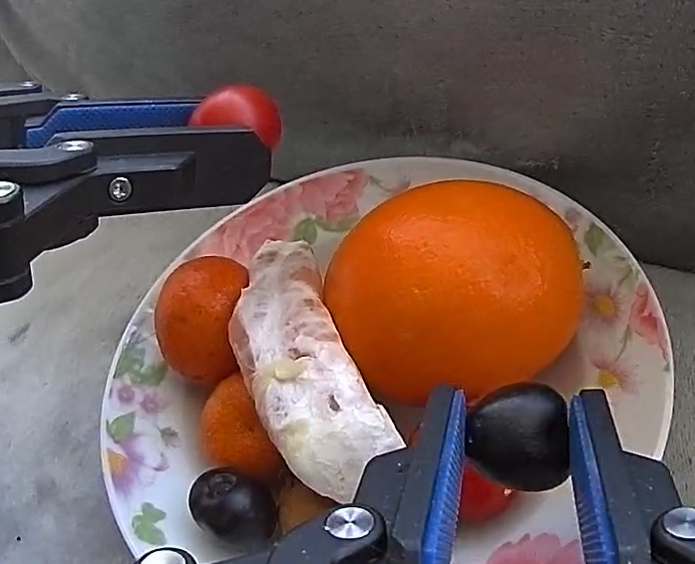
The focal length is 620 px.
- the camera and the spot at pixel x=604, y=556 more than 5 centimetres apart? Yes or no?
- yes
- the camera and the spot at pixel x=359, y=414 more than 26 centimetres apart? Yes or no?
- no
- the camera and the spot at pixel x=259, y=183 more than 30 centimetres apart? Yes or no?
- no
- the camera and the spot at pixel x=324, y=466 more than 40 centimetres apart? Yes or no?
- no
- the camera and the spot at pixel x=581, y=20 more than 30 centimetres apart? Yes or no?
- no
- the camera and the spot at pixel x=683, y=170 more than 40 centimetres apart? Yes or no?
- no
